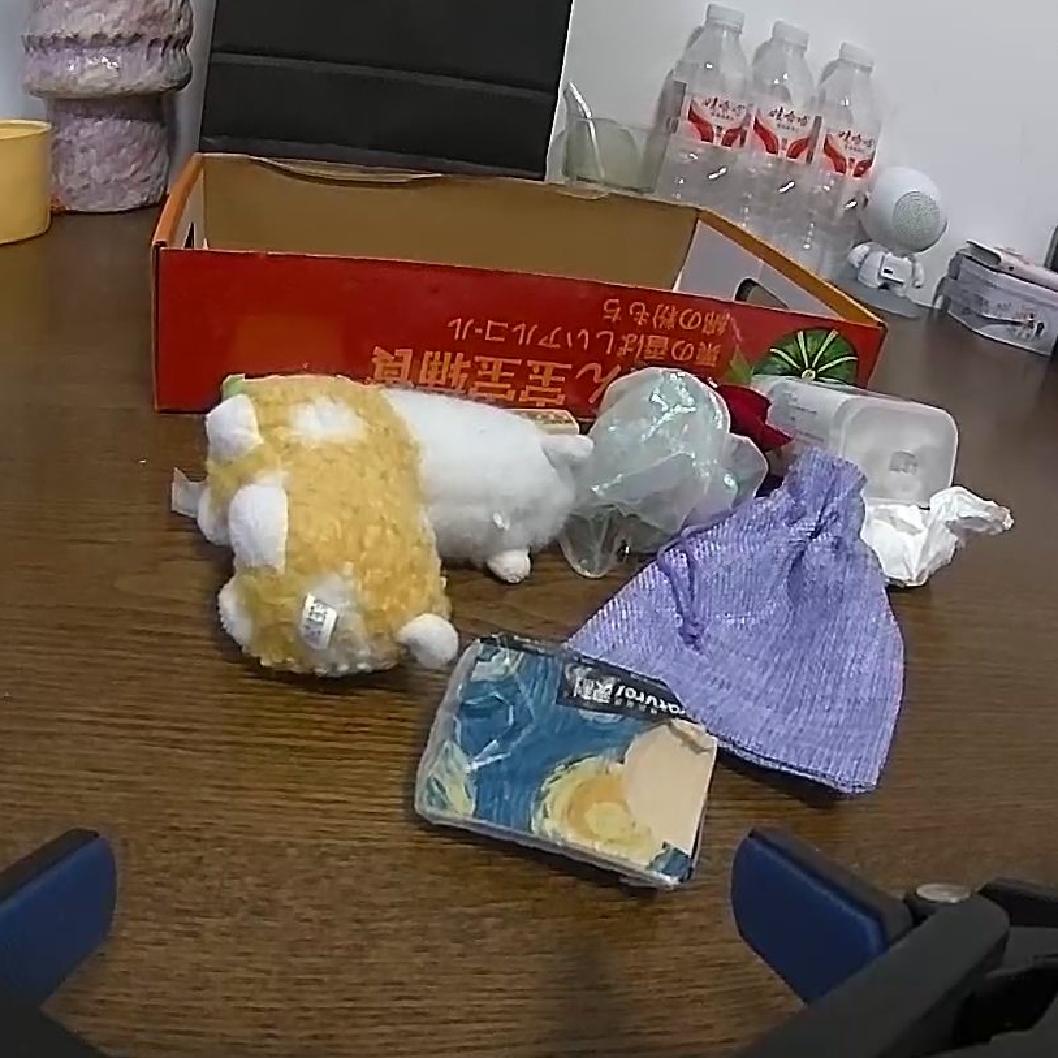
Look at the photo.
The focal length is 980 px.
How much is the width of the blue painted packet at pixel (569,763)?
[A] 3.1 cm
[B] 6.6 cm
B

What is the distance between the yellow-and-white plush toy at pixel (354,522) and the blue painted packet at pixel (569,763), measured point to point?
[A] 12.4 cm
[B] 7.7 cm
B

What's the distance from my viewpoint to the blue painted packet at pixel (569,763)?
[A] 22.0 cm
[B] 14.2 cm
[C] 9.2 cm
A

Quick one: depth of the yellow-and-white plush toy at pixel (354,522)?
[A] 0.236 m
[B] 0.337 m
A

